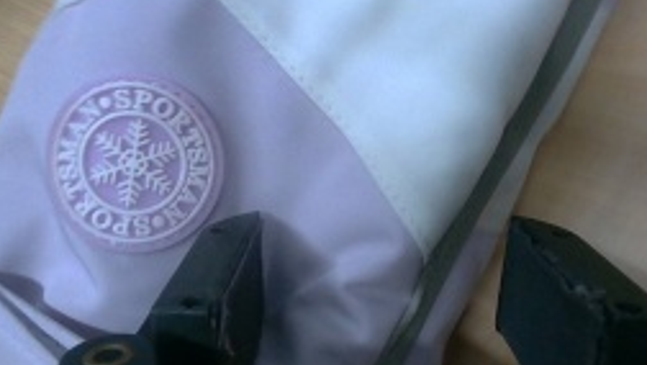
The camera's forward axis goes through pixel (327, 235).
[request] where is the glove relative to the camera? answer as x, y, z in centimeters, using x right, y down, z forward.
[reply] (-0.5, -2.6, 9.6)
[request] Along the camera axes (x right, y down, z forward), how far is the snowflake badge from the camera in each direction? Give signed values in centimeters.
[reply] (-3.3, -1.2, 9.5)
